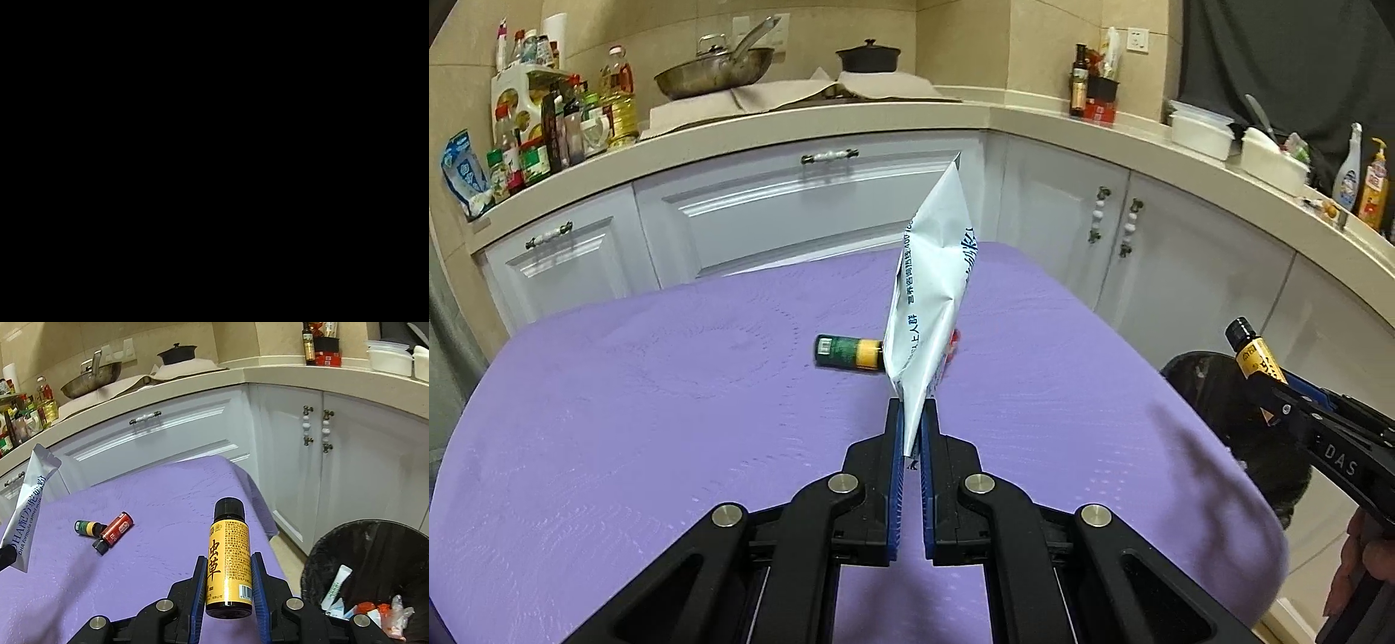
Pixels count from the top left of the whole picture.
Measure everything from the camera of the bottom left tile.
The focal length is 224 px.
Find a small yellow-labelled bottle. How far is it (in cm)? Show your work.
Pixel: (229, 565)
Edge pixels: (207, 557), (250, 557)
Apparent size = 250 - 207 = 43 px
Actual size ≈ 2.2 cm
Distance from the camera = focal length * actual size / apparent size = 224 * 2.2 / 43 = 11.5 cm
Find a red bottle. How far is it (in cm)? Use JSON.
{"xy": [115, 532], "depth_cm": 28.6}
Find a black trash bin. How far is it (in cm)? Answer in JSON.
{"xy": [382, 543], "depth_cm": 33.5}
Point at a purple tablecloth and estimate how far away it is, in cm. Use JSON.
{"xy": [153, 518], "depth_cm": 32.6}
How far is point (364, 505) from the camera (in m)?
0.50
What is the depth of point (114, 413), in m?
0.65
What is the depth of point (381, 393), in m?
0.31
